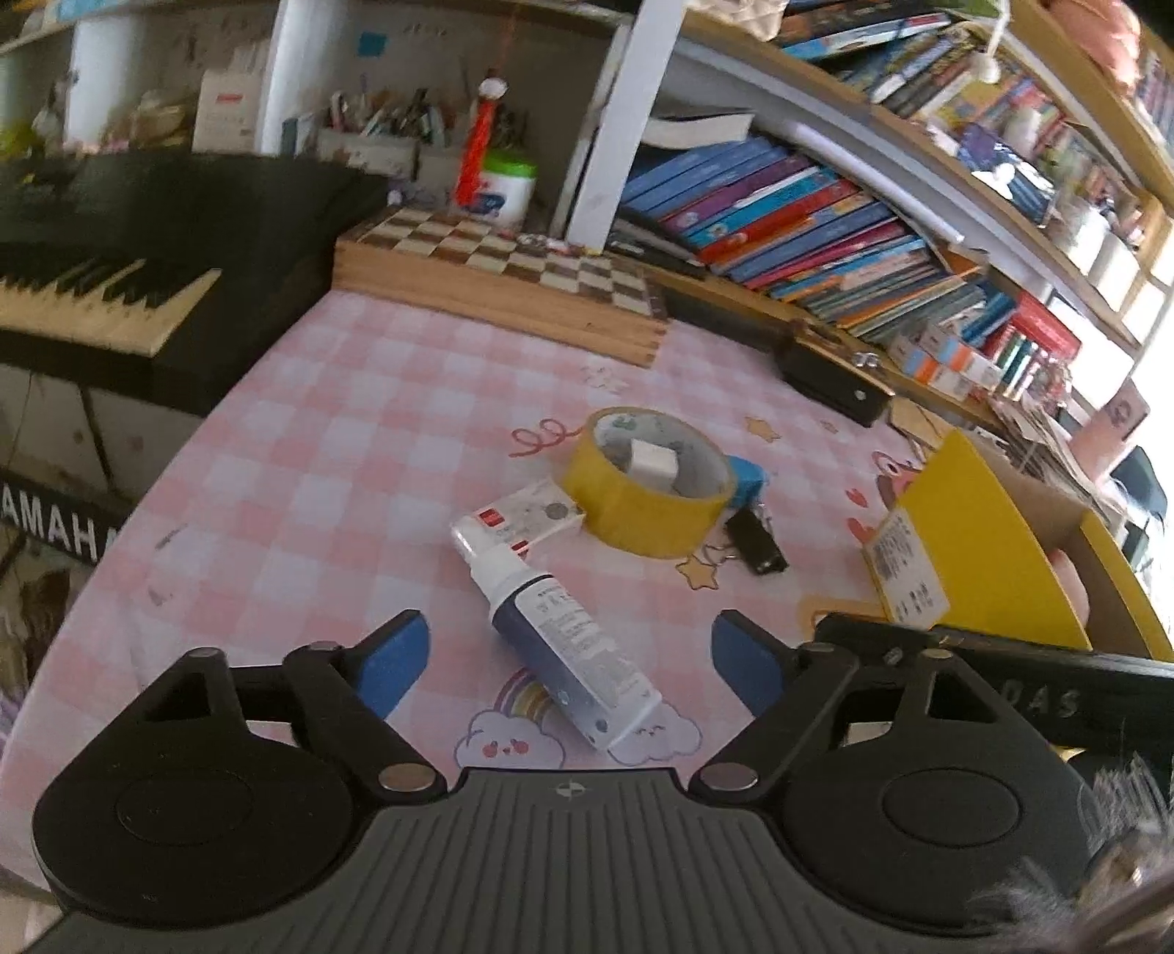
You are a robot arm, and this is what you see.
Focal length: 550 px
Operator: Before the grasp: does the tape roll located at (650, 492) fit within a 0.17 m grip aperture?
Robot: yes
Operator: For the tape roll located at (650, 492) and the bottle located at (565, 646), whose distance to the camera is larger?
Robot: tape roll
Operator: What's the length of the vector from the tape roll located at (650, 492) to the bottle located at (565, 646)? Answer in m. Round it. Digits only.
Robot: 0.10
